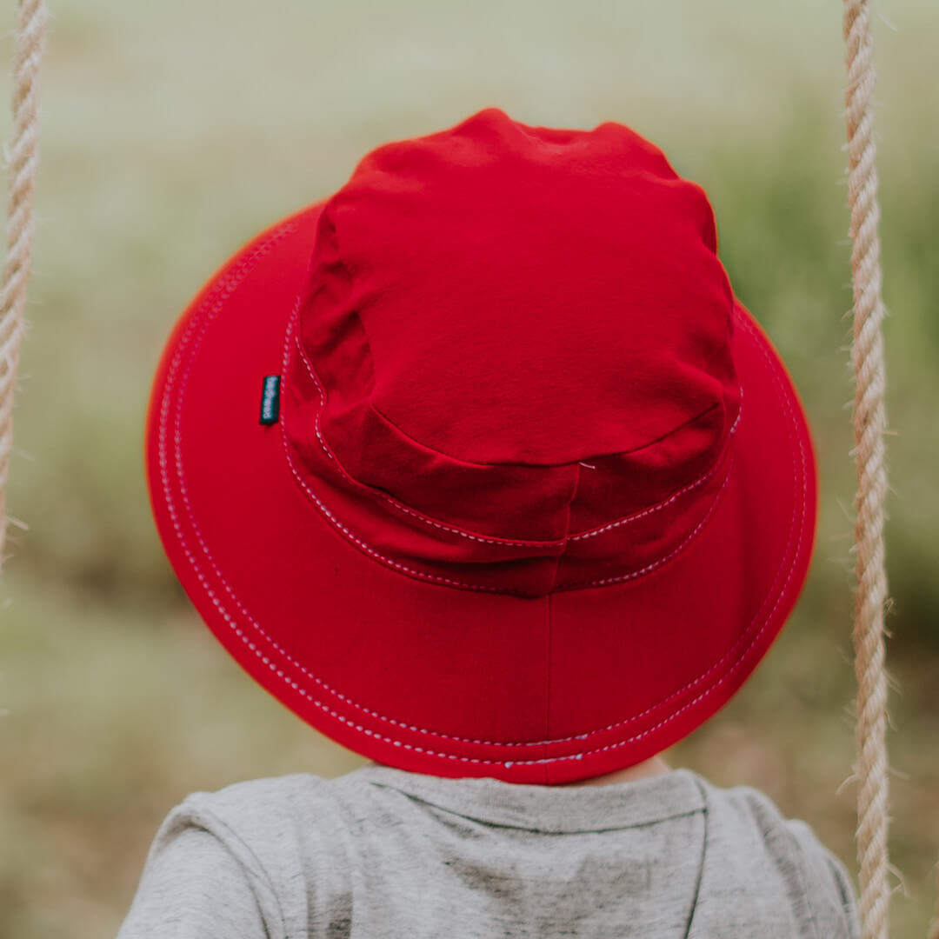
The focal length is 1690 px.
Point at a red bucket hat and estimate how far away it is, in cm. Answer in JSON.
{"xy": [489, 456], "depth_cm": 62.9}
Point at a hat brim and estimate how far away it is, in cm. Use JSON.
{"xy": [433, 631], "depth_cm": 67.3}
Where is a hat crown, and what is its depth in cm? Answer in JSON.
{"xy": [514, 356], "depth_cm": 63.5}
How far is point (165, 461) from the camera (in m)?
0.712
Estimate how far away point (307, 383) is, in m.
0.688
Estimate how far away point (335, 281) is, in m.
0.666
